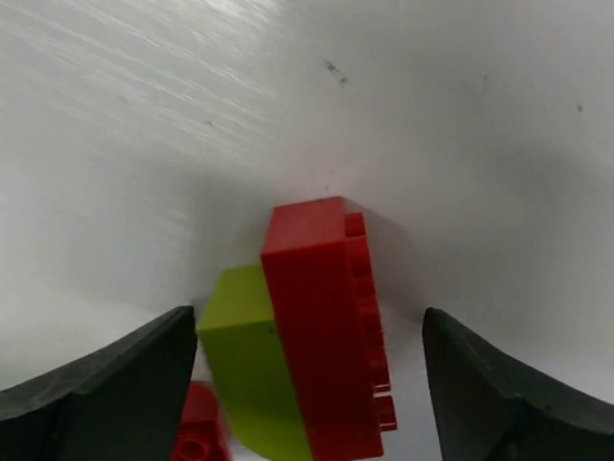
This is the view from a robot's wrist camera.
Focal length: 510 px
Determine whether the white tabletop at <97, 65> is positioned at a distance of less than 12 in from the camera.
yes

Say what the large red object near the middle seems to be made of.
Plastic

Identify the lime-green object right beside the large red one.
It is a toy building brick.

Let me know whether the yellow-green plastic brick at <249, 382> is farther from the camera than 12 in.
no

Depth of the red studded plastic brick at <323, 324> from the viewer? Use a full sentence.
Judging by eye, the red studded plastic brick at <323, 324> is 4.5 in from the camera.

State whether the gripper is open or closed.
Open

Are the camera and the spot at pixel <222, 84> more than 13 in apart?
no

